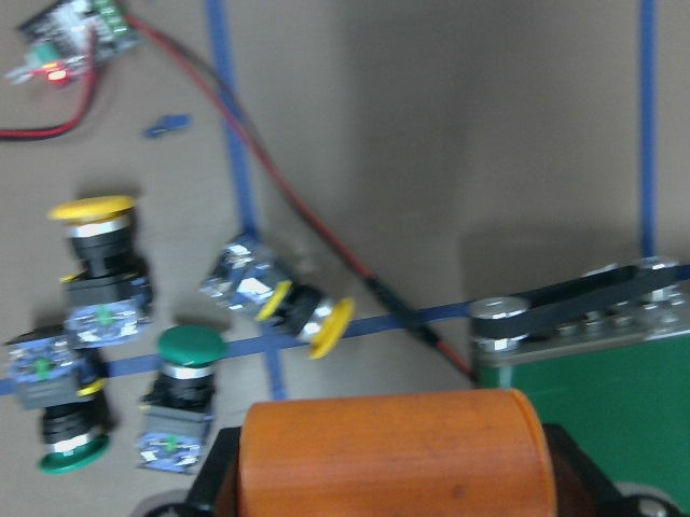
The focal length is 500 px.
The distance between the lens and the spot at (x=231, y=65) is 271 millimeters.
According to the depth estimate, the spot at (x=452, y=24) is 276 millimeters from the camera.
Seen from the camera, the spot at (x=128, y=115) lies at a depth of 272 millimeters.
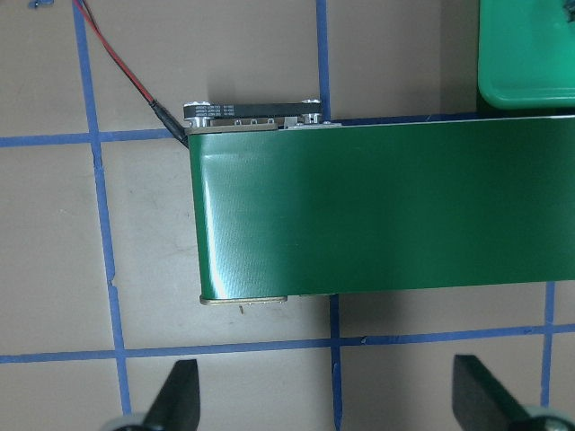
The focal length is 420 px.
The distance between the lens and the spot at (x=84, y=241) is 443 millimeters.
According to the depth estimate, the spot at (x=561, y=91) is 418 millimeters from the camera.
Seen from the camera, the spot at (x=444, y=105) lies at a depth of 425 millimeters.
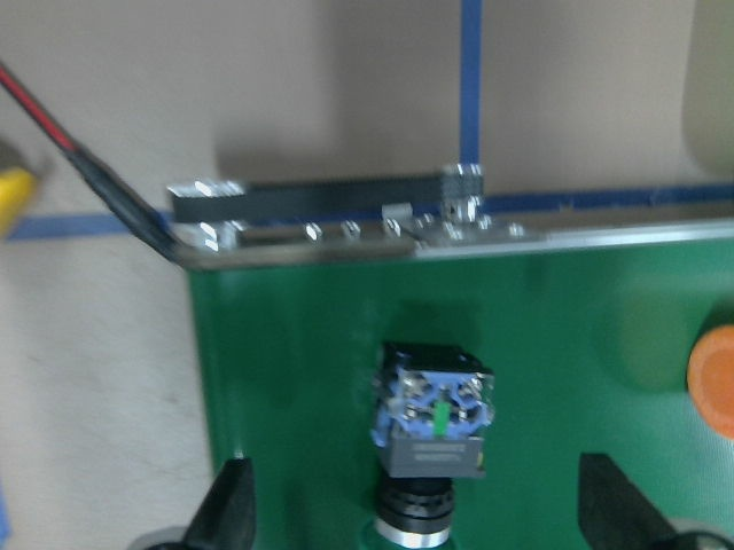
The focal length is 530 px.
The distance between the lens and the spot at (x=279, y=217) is 179 millimeters.
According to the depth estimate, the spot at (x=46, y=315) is 235 millimeters from the camera.
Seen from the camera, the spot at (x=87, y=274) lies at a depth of 234 millimeters.
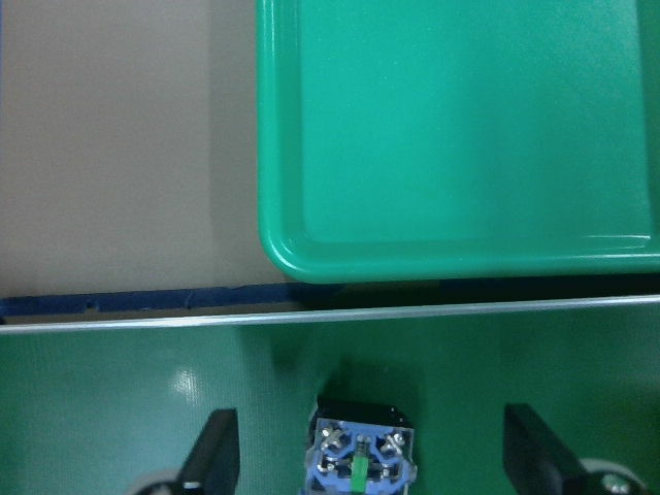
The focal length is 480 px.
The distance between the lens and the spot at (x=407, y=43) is 261 millimeters.
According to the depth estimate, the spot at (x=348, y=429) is 172 millimeters from the camera.
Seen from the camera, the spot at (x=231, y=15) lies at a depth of 262 millimeters.
